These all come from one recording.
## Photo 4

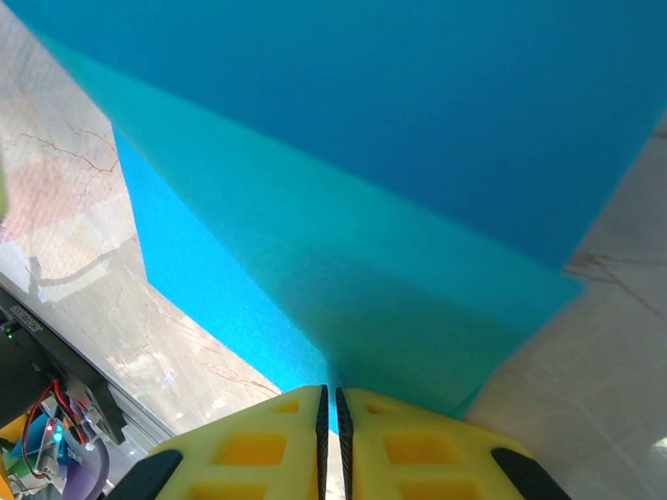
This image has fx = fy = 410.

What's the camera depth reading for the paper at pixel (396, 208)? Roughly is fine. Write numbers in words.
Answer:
Six centimetres.
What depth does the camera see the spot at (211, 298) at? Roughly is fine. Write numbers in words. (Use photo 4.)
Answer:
Eleven centimetres.
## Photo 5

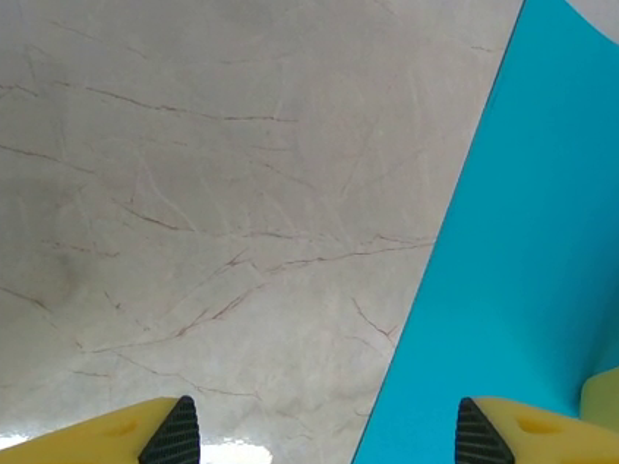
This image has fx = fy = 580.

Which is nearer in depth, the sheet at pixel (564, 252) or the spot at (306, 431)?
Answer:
The spot at (306, 431).
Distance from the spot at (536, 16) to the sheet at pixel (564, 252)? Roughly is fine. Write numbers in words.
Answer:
Seven centimetres.
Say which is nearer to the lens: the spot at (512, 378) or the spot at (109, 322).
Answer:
The spot at (109, 322).
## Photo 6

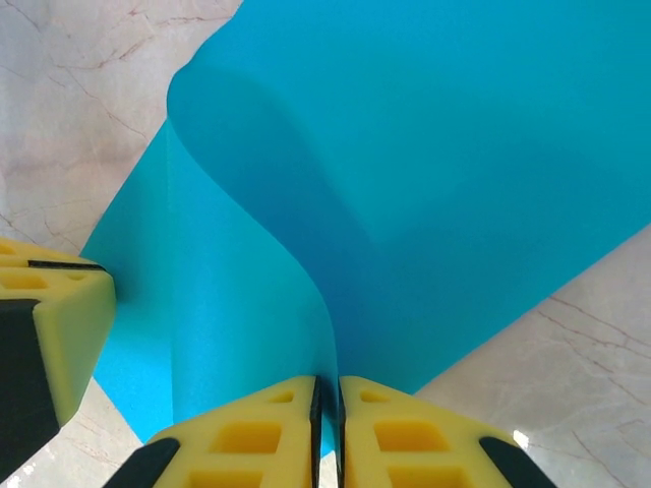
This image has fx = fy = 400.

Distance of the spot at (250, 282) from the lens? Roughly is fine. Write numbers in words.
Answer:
Ten centimetres.
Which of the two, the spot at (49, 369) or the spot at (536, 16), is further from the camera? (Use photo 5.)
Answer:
The spot at (536, 16).
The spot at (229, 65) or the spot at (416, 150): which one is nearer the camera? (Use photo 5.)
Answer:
The spot at (229, 65).
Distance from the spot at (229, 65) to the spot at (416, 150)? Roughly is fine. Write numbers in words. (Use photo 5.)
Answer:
Five centimetres.
